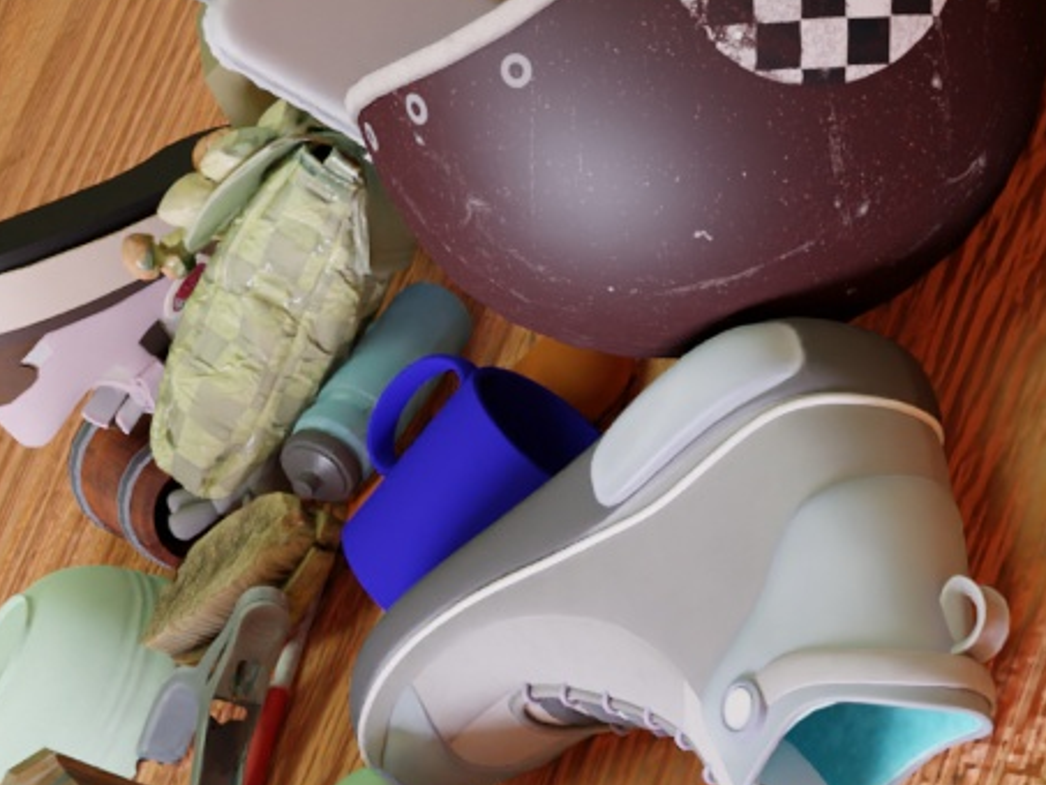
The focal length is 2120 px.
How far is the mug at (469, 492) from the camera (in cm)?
82.3
